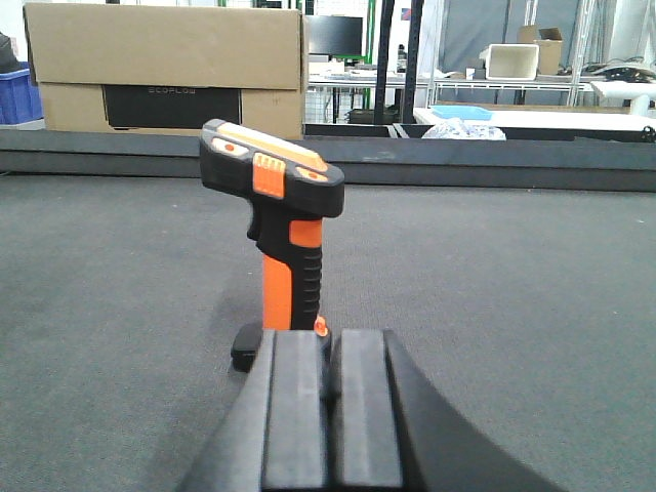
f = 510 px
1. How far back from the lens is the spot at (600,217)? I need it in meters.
The camera is 0.766 meters from the spot at (600,217).
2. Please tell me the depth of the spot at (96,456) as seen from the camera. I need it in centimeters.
30.9 centimeters from the camera.
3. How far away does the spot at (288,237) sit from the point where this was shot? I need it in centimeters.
I'd say 35.8 centimeters.
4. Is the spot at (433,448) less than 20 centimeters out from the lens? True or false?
True.
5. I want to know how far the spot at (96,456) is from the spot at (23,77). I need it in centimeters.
roughly 166.9 centimeters
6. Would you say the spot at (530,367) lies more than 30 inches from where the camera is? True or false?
False.
